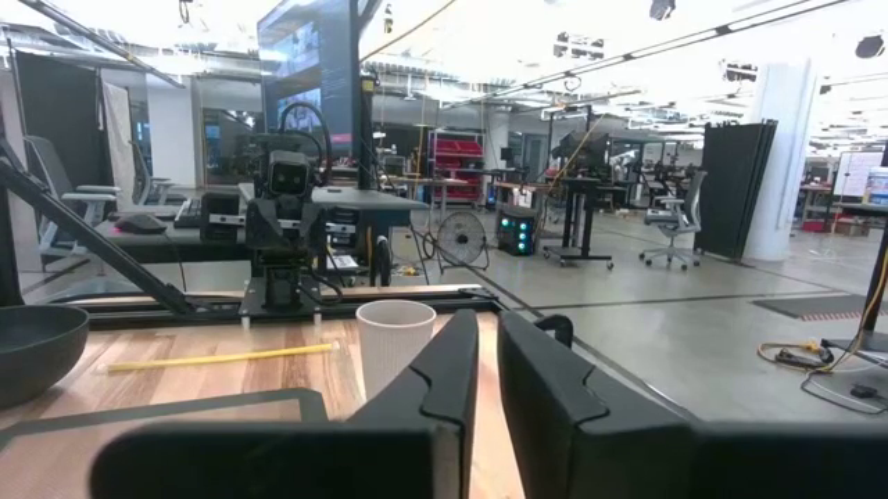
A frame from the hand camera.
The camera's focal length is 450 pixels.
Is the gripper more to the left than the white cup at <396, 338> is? Nope
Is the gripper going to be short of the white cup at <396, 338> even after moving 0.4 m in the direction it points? Nope
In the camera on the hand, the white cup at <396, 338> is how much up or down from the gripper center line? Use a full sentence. From the hand camera's perspective, the white cup at <396, 338> is offset from the gripper centerline by 0.174 m down.
